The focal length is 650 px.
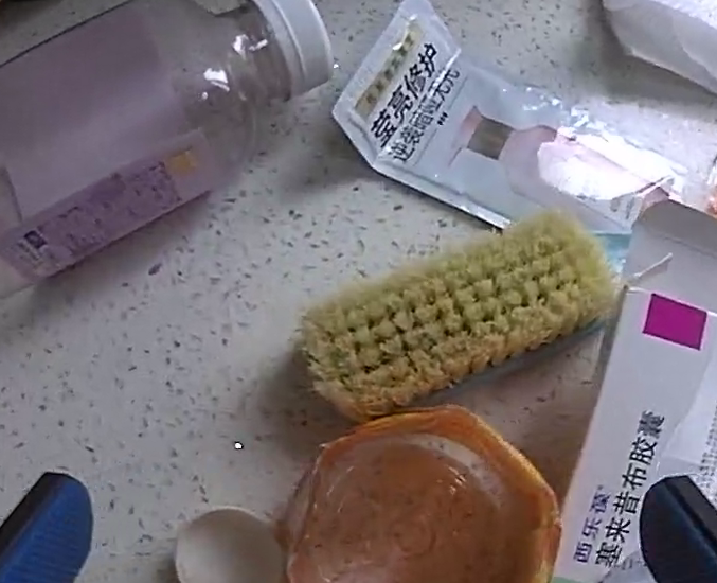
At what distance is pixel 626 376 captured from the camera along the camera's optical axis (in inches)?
5.90

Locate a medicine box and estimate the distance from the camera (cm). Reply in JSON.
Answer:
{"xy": [680, 425], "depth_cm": 14.6}

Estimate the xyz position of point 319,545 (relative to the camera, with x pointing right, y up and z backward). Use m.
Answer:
(-0.009, -0.056, -0.135)

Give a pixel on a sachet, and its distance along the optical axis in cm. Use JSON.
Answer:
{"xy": [436, 107], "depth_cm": 22.4}

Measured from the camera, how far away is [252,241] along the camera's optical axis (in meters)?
0.210

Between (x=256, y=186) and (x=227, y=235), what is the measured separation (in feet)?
0.067

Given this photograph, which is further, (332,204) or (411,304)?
(332,204)

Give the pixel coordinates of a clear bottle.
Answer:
[108, 149]

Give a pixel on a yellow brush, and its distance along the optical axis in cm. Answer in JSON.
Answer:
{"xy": [458, 319], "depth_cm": 17.2}

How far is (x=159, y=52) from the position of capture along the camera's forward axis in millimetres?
179

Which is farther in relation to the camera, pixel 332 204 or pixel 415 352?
pixel 332 204

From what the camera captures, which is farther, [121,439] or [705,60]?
[705,60]

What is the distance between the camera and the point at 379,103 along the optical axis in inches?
8.19

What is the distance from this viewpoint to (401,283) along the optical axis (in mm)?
176

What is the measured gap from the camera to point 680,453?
145 millimetres

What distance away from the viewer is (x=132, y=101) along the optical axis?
17.5 centimetres

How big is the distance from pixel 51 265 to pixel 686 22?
0.806 feet

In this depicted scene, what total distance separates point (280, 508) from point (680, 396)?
0.115 metres

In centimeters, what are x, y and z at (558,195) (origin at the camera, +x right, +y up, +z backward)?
(6.7, 3.2, -21.0)

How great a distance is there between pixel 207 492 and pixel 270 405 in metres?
0.033

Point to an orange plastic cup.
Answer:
(426, 542)

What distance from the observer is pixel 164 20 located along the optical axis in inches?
7.17
